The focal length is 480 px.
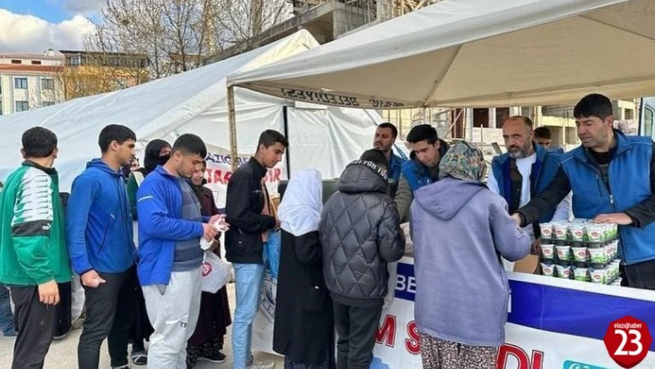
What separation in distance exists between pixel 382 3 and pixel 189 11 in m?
8.11

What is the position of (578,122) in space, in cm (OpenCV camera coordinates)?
(131, -32, 252)

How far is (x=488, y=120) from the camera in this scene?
28109 millimetres

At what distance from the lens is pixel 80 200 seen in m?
2.89

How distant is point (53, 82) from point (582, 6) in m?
31.6

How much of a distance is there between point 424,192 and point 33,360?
2.48 metres

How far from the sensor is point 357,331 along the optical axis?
277 centimetres

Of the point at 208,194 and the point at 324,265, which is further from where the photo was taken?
the point at 208,194

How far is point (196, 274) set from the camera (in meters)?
3.10

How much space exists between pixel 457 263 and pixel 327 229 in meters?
0.83

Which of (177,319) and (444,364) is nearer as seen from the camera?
(444,364)

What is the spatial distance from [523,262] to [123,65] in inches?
688

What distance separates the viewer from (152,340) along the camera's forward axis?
9.80ft

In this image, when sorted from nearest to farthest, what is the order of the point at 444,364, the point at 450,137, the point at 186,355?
the point at 444,364 < the point at 186,355 < the point at 450,137

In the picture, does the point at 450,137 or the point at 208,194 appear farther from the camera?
the point at 450,137

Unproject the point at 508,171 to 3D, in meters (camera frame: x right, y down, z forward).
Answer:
(1.21, -0.09, 3.22)

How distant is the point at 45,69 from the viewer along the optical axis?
71.0 meters

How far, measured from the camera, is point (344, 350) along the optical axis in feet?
9.45

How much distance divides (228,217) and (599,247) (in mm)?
2184

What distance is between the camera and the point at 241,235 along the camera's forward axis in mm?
3354

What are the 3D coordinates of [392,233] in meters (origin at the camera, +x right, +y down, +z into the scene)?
(0.35, 0.26, 2.60)

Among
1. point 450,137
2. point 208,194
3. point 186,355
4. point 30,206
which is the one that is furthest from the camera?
point 450,137

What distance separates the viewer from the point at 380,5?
19.7 m
